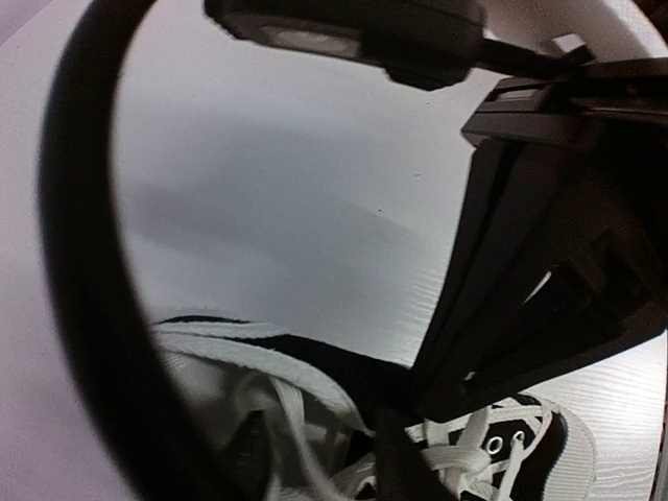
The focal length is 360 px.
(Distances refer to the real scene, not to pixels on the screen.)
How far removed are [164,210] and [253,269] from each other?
0.203 ft

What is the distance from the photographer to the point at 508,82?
0.329ft

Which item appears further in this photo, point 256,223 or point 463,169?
point 463,169

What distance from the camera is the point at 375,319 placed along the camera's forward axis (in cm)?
18.3

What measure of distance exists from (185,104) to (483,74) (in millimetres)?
266

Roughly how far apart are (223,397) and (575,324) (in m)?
0.15

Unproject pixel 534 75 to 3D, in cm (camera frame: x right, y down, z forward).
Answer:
(5.7, -4.6, 7.8)

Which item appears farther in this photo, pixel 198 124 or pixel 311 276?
pixel 198 124

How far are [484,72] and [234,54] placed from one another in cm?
23.0

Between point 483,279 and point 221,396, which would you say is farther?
point 221,396

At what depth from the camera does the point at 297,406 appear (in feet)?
0.39

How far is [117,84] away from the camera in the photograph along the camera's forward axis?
8.43 inches

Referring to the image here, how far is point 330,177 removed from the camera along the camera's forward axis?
0.21 metres

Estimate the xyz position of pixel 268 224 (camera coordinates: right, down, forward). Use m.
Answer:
(-0.030, -0.011, 0.193)

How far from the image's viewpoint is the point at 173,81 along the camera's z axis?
0.728 ft

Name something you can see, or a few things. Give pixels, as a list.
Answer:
- black cable (84,261)

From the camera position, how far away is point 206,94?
22.1 cm

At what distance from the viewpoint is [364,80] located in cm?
25.1
